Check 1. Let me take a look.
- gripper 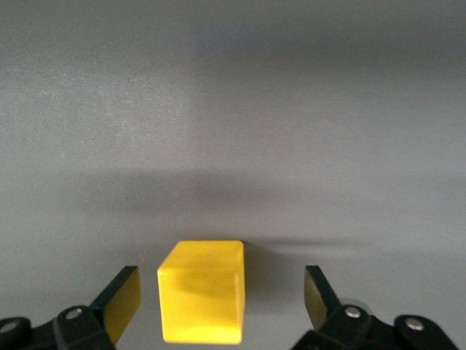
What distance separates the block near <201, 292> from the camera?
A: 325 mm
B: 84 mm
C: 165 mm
C: 165 mm
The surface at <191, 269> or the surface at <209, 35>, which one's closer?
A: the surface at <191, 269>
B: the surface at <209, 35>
A: the surface at <191, 269>
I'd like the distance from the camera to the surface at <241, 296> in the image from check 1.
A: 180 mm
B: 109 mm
A: 180 mm
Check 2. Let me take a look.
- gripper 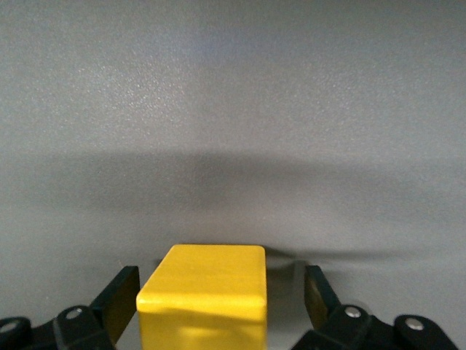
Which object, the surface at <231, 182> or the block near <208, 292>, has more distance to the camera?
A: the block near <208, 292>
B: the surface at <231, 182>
B: the surface at <231, 182>
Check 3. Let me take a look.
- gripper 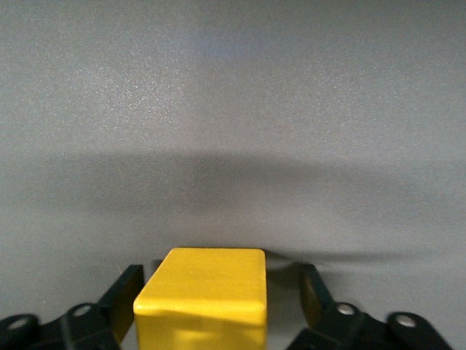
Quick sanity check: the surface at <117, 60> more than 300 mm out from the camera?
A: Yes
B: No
B: No
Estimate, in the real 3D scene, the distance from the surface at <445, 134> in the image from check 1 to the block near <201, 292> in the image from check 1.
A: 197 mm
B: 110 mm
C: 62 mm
A: 197 mm
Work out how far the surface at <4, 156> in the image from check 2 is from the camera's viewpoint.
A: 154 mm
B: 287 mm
A: 154 mm
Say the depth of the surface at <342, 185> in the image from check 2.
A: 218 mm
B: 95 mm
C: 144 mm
C: 144 mm
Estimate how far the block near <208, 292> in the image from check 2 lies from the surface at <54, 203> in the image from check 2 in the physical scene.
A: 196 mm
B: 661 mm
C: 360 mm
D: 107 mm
D: 107 mm
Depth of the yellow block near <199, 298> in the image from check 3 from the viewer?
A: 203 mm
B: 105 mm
B: 105 mm
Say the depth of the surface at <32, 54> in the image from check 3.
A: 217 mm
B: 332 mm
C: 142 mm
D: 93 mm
C: 142 mm
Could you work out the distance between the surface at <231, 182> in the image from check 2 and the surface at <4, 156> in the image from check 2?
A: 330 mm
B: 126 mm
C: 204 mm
B: 126 mm
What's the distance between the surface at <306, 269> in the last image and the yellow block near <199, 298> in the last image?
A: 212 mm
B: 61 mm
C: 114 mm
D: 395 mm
B: 61 mm
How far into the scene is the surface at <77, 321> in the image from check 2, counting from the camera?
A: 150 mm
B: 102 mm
B: 102 mm
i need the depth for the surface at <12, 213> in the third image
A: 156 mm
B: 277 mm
A: 156 mm
